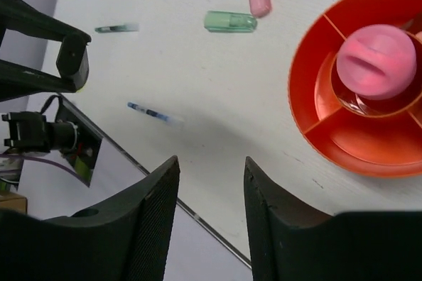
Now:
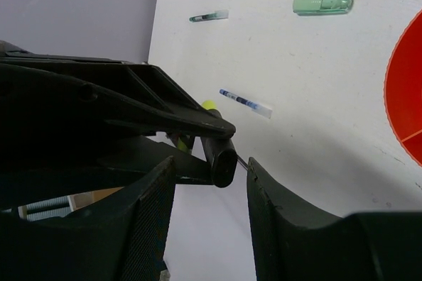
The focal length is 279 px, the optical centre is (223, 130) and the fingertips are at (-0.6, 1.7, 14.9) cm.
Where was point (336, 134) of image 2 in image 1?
[245, 141]
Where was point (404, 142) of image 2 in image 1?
[305, 134]
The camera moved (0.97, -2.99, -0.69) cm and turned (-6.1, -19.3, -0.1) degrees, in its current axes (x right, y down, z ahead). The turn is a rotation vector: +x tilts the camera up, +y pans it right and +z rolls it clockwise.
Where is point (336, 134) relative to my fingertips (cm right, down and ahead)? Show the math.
Same point in image 1: (245, 141)
Lens distortion: small
With the camera's turn undone = (245, 141) rotated by (6.1, 19.3, 0.1) degrees = (346, 111)
Disparity in y = 111 - 134 = -23 px
Pixels from centre = 111 - 130 = -19 px
Depth = (focal length * move down - pixels from centre * move ahead) / disparity = (279 * (-2.99) - (-19) * (-0.69)) / (-23) = (-834.21 - 13.11) / (-23) = -847.32 / (-23) = 36.8 cm
Right of the camera = (x - centre x) * depth / focal length = (336 - 223) * 36.8 / 279 = 14.9 cm
Down from the camera = (y - centre y) * depth / focal length = (134 - 130) * 36.8 / 279 = 0.5 cm
Offset = (right, down, depth) - fingertips = (14.9, 0.5, 36.8) - (-0.6, 1.7, 14.9) = (15.5, -1.2, 21.9) cm
Between the fingers? no
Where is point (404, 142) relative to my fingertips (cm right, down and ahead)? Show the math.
Same point in image 1: (305, 134)
Lens distortion: small
With the camera's turn undone = (305, 134) rotated by (6.1, 19.3, 0.1) degrees = (424, 102)
Disparity in y = 102 - 142 = -40 px
Pixels from centre = 102 - 130 = -28 px
Depth = (focal length * move down - pixels from centre * move ahead) / disparity = (279 * (-2.99) - (-28) * (-0.69)) / (-40) = (-834.21 - 19.32) / (-40) = -853.53 / (-40) = 21.3 cm
Right of the camera: about 14.0 cm
Down from the camera: about 0.9 cm
Offset = (right, down, depth) - fingertips = (14.0, 0.9, 21.3) - (-0.6, 1.7, 14.9) = (14.6, -0.8, 6.4) cm
Between the fingers? no
